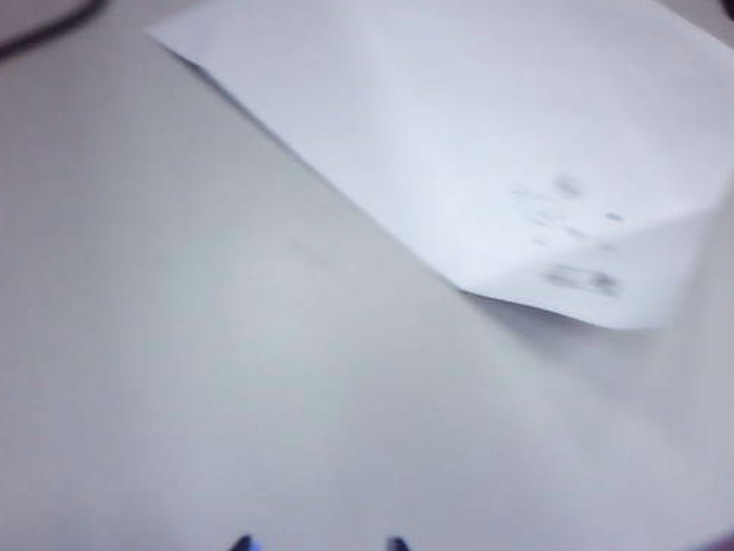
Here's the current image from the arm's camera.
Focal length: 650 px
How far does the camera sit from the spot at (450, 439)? It's roughly 18.4 centimeters from the lens.
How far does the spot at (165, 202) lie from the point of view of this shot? It's about 19.9 centimeters away.
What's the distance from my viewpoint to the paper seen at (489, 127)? Somewhere near 27.4 centimeters.
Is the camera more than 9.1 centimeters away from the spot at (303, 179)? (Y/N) Y
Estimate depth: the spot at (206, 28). Its depth is about 25.1 centimeters.
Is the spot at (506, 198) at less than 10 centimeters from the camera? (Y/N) N
